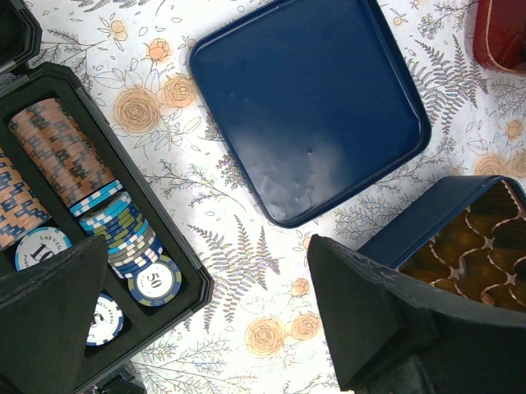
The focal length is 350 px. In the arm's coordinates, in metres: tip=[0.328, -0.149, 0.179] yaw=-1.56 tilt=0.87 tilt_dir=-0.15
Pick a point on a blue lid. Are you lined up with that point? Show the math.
Blue lid: at (309, 107)
Going straight down, the gripper lands at: (177, 219)
Gap right in the picture ≈ 0.122 m
Gap up in the picture ≈ 0.103 m
Picture right, in the arm's axes = (cos(yaw), sin(yaw)) = (cos(-1.56), sin(-1.56)) = (0.011, -1.000)
Picture up, in the arm's axes = (-sin(yaw), cos(yaw)) = (1.000, 0.011)
Move = gap right × picture right + gap up × picture up = 0.122 × (0.011, -1.000) + 0.103 × (1.000, 0.011) = (0.104, -0.121) m
Target = tip + move = (0.328, -0.149) + (0.104, -0.121) = (0.432, -0.270) m
Length of the move = √(0.104² + (-0.121)²) = 0.160 m
Lined up (within 0.02 m)? 0.160 ≥ 0.02, so no
